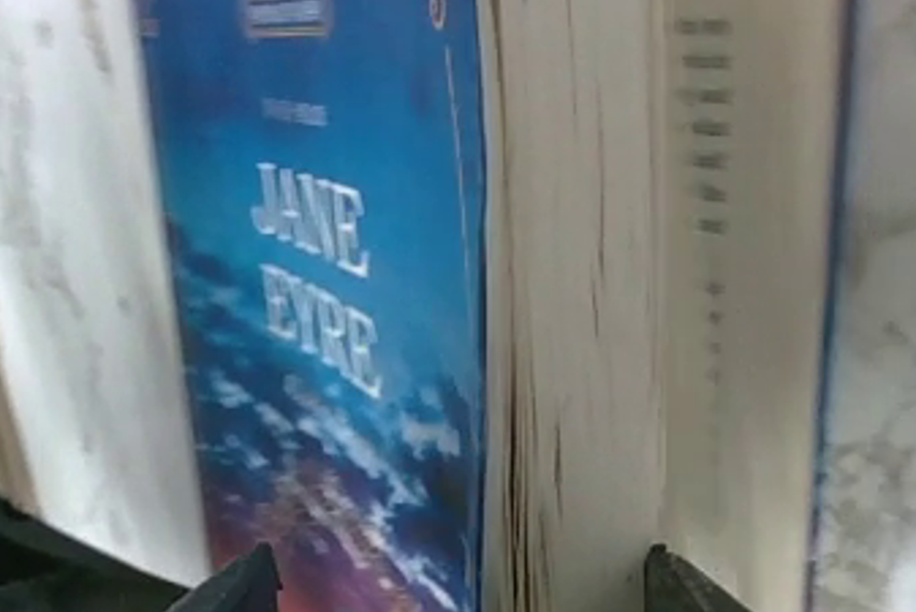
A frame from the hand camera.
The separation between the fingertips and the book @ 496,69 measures 6.8 cm.
